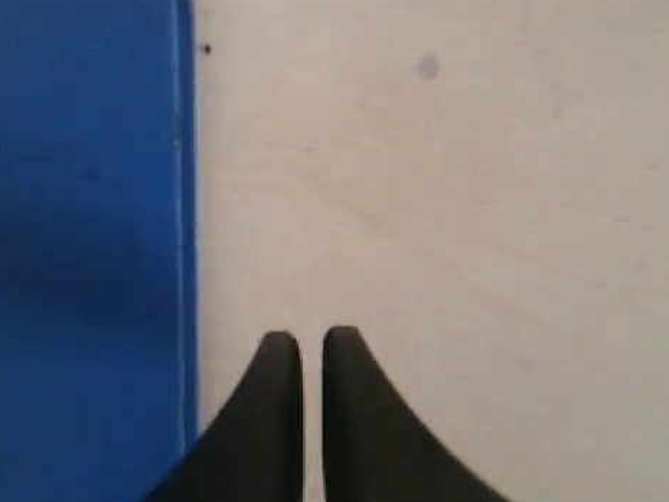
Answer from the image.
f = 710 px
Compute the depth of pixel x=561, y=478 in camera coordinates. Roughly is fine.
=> Estimated at 15 cm.
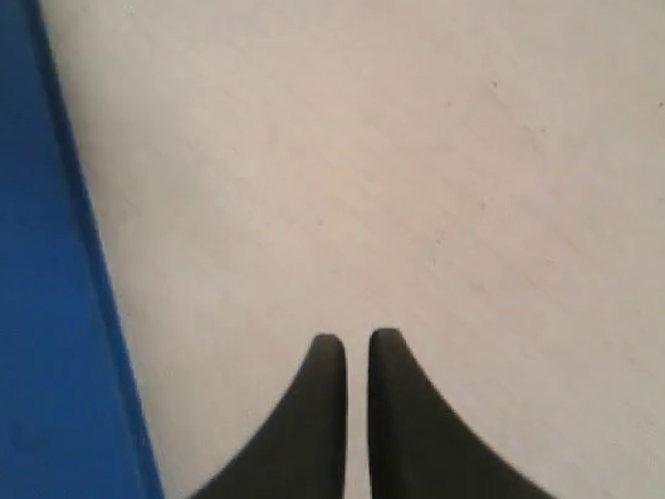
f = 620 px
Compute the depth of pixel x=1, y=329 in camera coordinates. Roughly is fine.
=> Estimated at 15 cm.
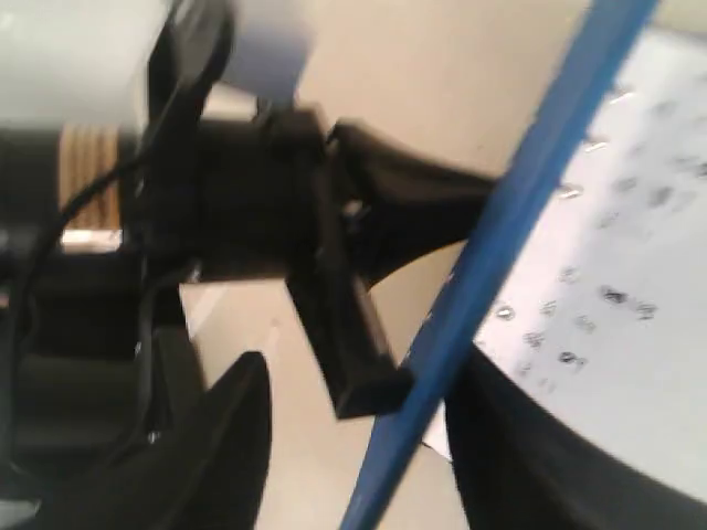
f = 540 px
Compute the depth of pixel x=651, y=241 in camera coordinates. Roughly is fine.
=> Estimated at 19 cm.
